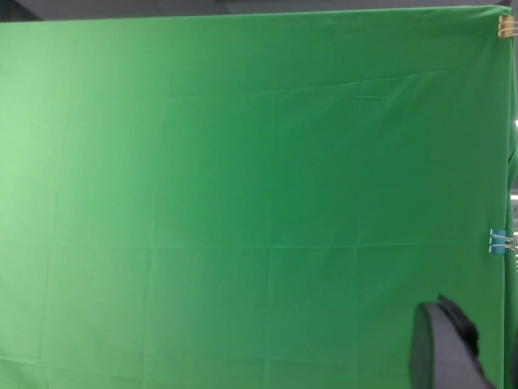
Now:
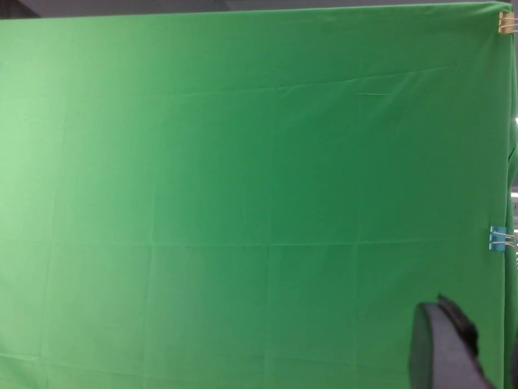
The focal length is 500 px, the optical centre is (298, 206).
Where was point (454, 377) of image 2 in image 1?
on the gripper
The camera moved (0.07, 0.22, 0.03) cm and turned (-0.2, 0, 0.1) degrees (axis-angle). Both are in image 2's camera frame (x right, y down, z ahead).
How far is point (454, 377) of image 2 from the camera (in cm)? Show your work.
Same point in image 1: it moves with the camera, so can't triangulate
Depth ≈ 8.1 cm
